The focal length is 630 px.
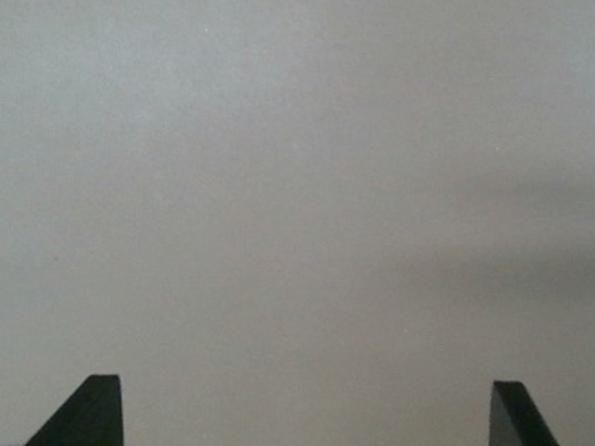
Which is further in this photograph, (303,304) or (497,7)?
(303,304)

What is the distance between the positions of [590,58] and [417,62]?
160mm

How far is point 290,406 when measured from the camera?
63.4 cm

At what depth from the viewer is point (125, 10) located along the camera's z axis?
589mm

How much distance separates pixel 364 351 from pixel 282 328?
3.28 inches

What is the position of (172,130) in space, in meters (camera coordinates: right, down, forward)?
(-0.118, -0.089, 0.603)

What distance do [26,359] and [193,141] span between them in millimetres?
278

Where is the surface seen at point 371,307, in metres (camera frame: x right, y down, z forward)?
(0.072, 0.081, 0.610)

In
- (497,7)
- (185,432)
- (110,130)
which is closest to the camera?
(497,7)

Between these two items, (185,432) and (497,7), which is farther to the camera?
(185,432)

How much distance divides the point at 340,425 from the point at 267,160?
0.890 ft

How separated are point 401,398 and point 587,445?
0.619ft

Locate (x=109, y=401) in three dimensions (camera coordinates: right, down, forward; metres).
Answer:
(-0.043, 0.041, 0.151)

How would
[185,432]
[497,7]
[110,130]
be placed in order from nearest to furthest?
[497,7] → [110,130] → [185,432]

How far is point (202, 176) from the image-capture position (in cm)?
60.7

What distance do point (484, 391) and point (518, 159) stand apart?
0.23 meters

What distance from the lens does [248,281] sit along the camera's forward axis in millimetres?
619

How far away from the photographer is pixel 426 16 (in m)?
0.56

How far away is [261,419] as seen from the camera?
64.0cm

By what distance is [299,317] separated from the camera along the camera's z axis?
61.9cm

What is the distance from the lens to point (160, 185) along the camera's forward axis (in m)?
0.61

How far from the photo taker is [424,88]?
57.1 cm

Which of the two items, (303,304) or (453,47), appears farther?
(303,304)
